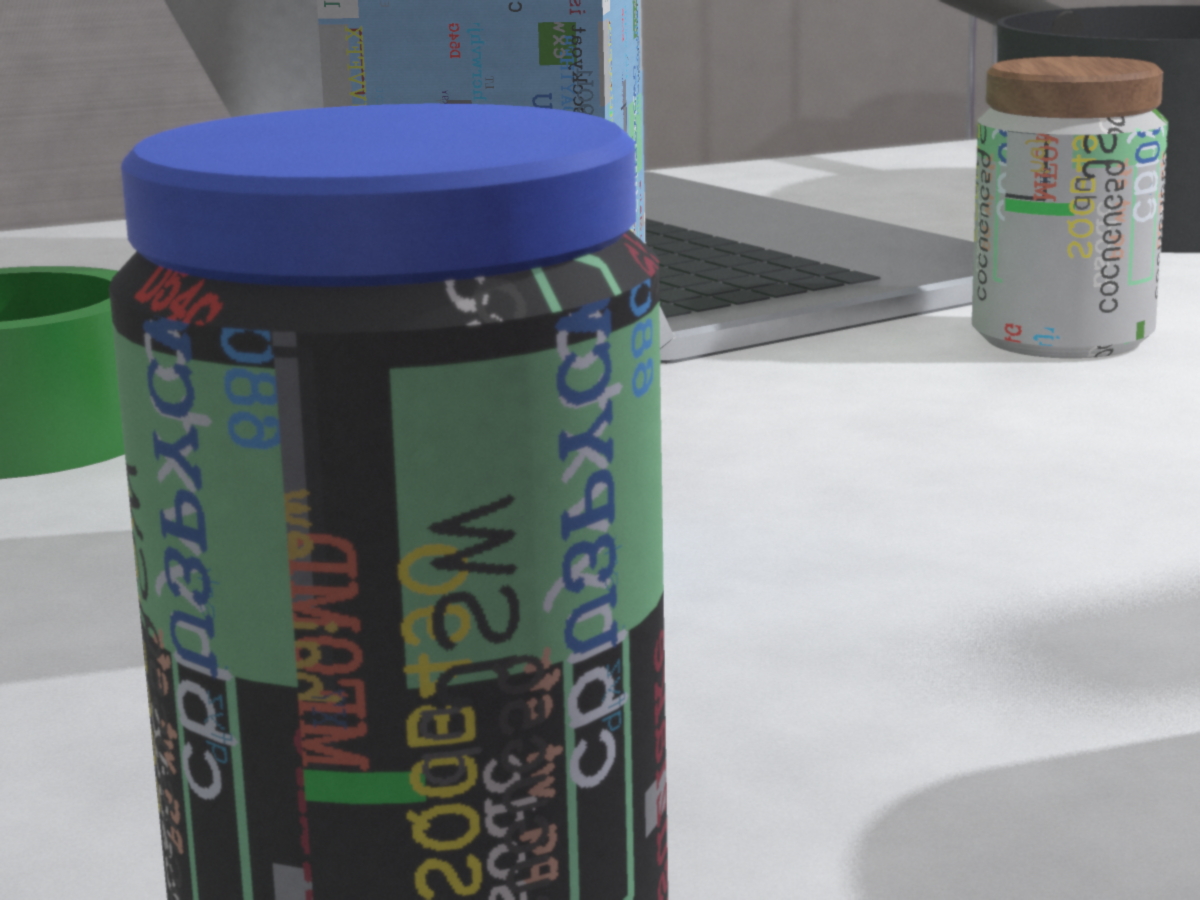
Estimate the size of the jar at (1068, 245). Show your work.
Physical size ≈ 11.1 cm
Endpoints: (1065, 357), (1074, 57)
Size in pixels = √((1074 - 1065)² + (357 - 57)²) = 300 px
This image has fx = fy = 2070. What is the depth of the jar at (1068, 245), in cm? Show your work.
Distance = focal length · physical size / size in pixels = 2070 · 11.1 / 300 = 76.6 cm
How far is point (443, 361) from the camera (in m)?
0.28
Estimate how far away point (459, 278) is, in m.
0.28
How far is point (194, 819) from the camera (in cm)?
31.3
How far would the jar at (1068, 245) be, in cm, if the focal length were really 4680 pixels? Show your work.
Distance = focal length · physical size / size in pixels = 4680 · 11.1 / 300 = 173.2 cm
